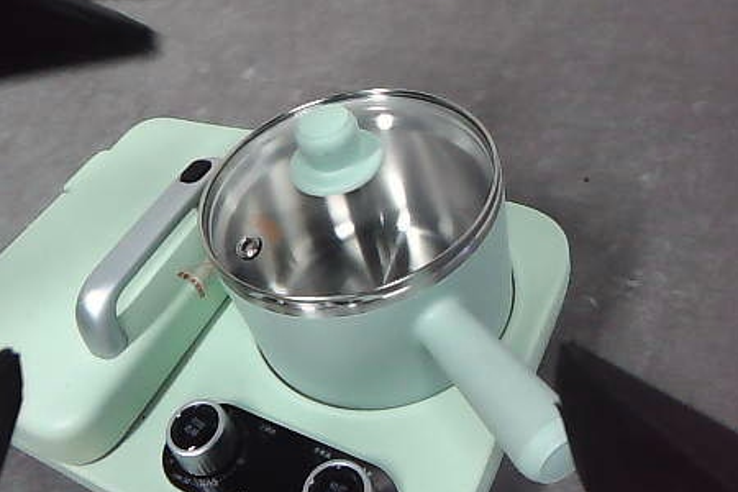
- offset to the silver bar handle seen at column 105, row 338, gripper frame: Left: 10.1 cm, down: 15.0 cm, forward: 24.6 cm
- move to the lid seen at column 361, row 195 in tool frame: Right: 3.6 cm, down: 6.2 cm, forward: 23.8 cm
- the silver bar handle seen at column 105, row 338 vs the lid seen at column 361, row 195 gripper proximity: The lid
